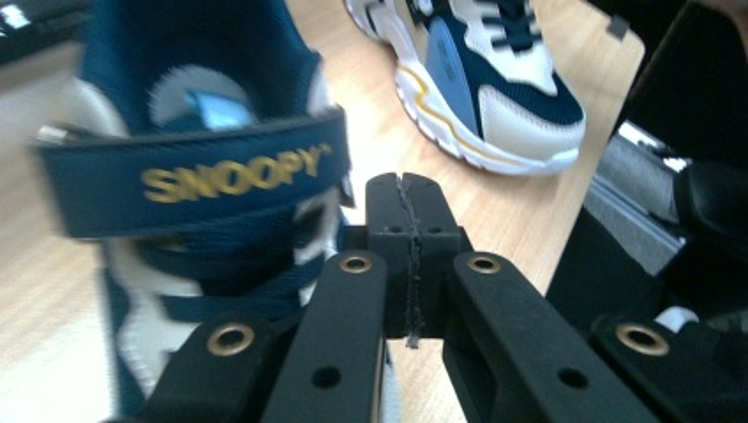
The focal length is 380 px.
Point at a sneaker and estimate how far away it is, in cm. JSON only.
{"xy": [491, 104], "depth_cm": 21.3}
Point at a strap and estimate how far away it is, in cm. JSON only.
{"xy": [154, 184], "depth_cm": 7.9}
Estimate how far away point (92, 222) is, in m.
0.079
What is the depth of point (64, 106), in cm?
18.3
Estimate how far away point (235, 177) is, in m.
0.084
